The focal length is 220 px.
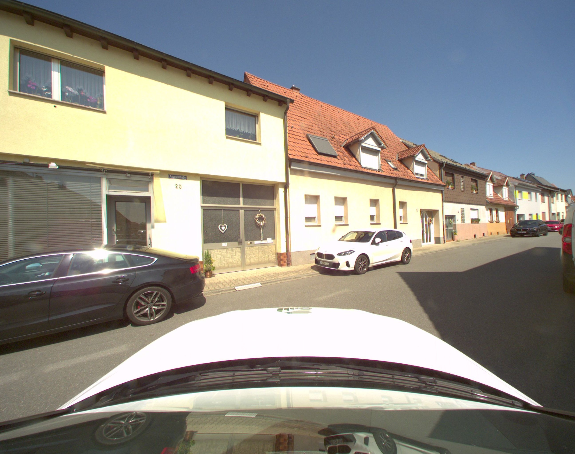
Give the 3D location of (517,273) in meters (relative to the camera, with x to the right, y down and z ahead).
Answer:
(6.41, 1.33, 6.11)

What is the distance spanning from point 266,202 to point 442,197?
547 inches

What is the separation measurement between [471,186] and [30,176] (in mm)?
26230

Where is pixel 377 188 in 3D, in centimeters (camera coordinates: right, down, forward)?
(470, -198, 1177)

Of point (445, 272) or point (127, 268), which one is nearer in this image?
point (127, 268)

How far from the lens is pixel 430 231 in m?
15.8

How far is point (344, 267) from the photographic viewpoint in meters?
6.94

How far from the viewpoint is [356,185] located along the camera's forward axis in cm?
1087

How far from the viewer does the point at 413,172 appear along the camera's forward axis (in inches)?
548

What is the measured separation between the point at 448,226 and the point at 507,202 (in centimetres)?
1425

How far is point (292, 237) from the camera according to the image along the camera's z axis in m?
8.76

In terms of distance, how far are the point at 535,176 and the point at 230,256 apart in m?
62.5

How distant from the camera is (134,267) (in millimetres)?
3662

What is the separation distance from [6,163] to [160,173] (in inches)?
115

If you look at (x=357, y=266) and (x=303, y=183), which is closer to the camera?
(x=357, y=266)

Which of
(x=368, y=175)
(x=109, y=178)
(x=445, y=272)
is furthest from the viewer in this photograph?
(x=368, y=175)

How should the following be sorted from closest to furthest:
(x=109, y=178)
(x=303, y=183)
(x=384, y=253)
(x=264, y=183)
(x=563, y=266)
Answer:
(x=563, y=266)
(x=109, y=178)
(x=384, y=253)
(x=264, y=183)
(x=303, y=183)

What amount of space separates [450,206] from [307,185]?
45.4ft

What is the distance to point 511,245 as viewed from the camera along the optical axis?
13.0 metres

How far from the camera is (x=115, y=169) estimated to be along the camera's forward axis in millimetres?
5840

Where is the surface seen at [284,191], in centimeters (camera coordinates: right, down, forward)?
(-29, -135, 866)

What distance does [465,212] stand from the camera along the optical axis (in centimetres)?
1834

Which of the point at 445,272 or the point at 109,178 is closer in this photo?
the point at 109,178
